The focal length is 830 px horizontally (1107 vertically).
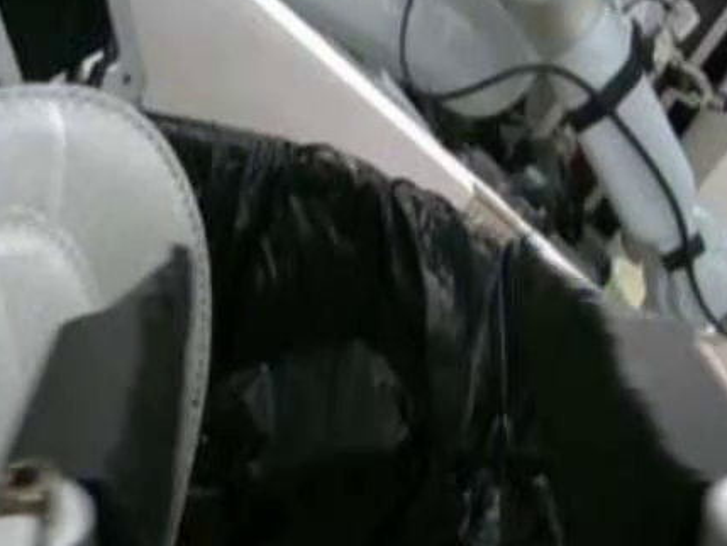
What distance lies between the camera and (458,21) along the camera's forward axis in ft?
2.90

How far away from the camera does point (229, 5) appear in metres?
0.52

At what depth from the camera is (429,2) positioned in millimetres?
872

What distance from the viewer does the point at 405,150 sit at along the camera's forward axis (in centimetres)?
56.4

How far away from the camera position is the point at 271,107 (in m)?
0.55

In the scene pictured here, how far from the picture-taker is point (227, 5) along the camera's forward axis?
1.707 feet

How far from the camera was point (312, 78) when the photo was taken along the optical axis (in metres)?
0.54

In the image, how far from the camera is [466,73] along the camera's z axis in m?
0.91

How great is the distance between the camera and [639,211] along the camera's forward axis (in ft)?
2.64
